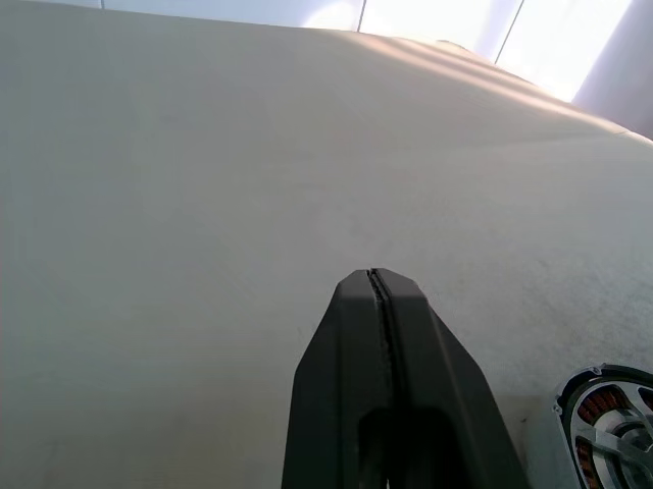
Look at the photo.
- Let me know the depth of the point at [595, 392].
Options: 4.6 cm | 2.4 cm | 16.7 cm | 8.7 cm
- 16.7 cm
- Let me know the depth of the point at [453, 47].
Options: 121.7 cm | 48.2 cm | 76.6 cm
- 76.6 cm
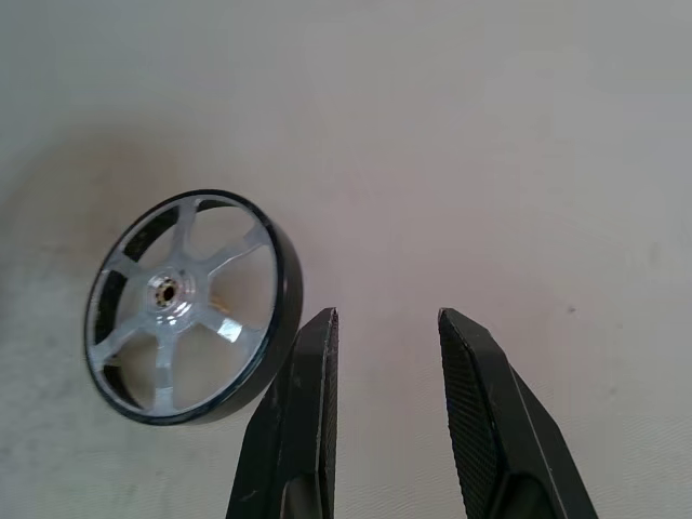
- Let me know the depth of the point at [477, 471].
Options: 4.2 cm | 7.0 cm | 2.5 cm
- 7.0 cm
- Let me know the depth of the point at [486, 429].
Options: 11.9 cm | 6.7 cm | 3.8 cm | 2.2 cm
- 6.7 cm
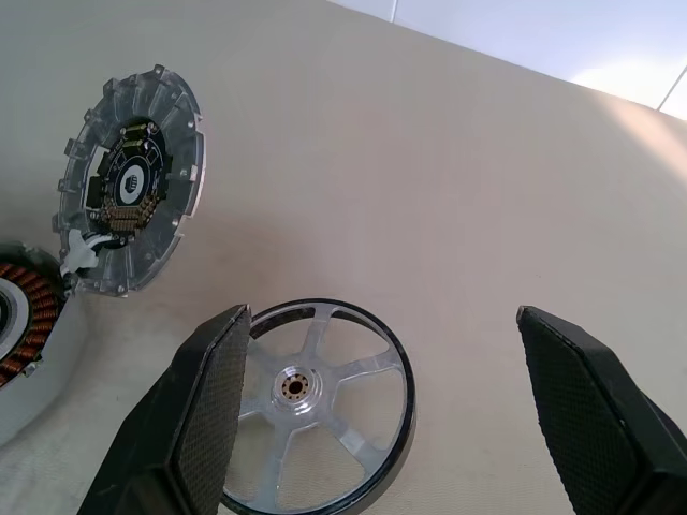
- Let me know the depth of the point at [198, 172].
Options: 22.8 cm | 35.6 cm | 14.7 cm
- 14.7 cm
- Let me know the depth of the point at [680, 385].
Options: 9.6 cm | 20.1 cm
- 20.1 cm
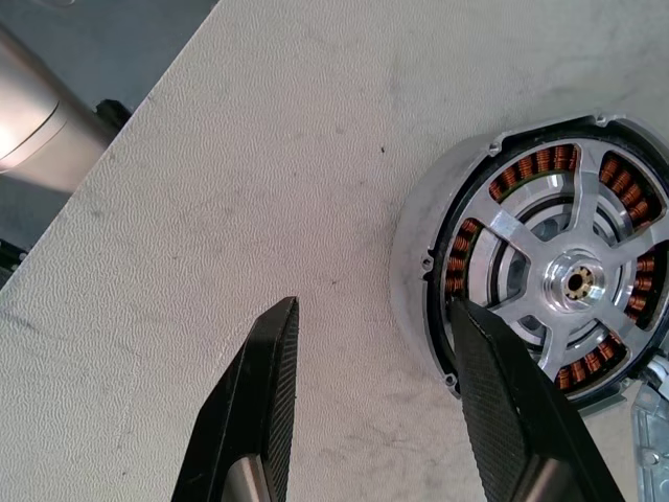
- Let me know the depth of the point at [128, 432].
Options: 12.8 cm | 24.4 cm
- 12.8 cm
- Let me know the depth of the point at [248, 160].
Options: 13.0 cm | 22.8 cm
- 13.0 cm
